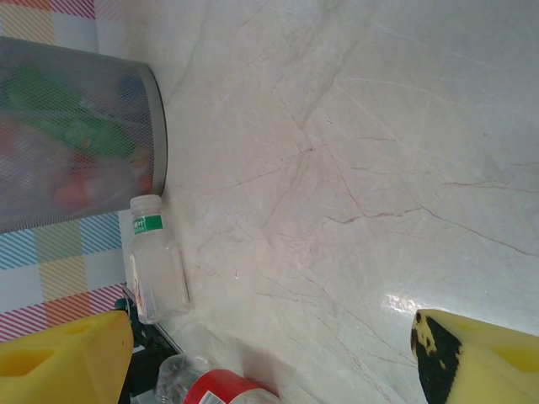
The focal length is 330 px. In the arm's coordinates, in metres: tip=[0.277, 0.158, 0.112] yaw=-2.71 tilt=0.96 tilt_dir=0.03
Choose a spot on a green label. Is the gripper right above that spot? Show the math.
Green label: pixel (146, 223)
Spot straight below the gripper: (446, 258)
Error right in the image ≈ -0.358 m
Error up in the image ≈ -0.033 m (measured in the arm's xy plane; from this camera angle, the point appears above the landing spot)
Image right, in the arm's axes = (cos(yaw), sin(yaw)) = (cos(-2.71), sin(-2.71)) = (-0.908, -0.418)
Image up, in the arm's axes = (-sin(yaw), cos(yaw)) = (0.418, -0.908)
Move = error right · image right + error up · image up = -0.358 · (-0.908, -0.418) + (-0.033) · (0.418, -0.908) = (0.311, 0.180) m
Target = tip + move = (0.277, 0.158) + (0.311, 0.180) = (0.588, 0.338) m
Distance to move = √(0.311² + 0.180²) = 0.359 m
Lined up (within 0.02 m)? 0.359 ≥ 0.02, so no
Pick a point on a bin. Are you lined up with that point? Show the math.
Bin: pixel (82, 130)
Spot straight below the gripper: (446, 258)
Error right in the image ≈ -0.346 m
Error up in the image ≈ 0.080 m
Image right, in the arm's axes = (cos(yaw), sin(yaw)) = (cos(-2.71), sin(-2.71)) = (-0.908, -0.418)
Image up, in the arm's axes = (-sin(yaw), cos(yaw)) = (0.418, -0.908)
Move = error right · image right + error up · image up = -0.346 · (-0.908, -0.418) + 0.080 · (0.418, -0.908) = (0.348, 0.072) m
Target = tip + move = (0.277, 0.158) + (0.348, 0.072) = (0.625, 0.230) m
Distance to move = √(0.348² + 0.072²) = 0.355 m
Lined up (within 0.02 m)? 0.355 ≥ 0.02, so no
